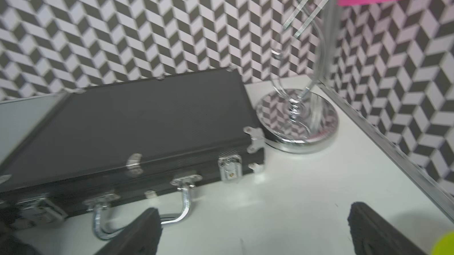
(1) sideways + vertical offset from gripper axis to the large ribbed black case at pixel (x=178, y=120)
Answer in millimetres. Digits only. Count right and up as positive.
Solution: -87, -70
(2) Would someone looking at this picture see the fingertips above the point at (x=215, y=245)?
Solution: yes
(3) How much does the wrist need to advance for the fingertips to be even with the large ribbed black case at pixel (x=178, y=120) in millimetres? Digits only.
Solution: 194
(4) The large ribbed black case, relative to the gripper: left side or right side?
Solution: left
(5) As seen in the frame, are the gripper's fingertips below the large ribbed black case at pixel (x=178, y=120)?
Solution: yes
